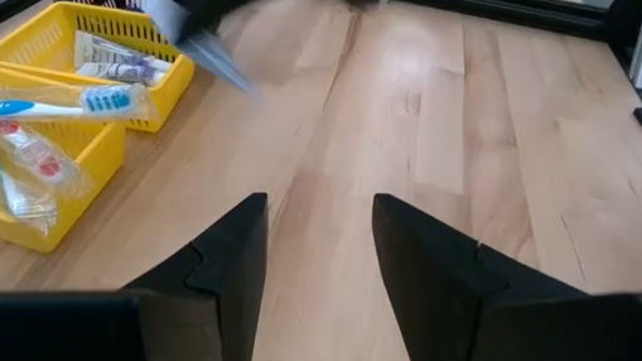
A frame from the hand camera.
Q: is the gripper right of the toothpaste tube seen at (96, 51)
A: yes
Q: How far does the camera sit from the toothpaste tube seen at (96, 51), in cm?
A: roughly 39.6 centimetres
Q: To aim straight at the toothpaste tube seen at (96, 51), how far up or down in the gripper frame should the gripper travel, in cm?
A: 0.5 centimetres up
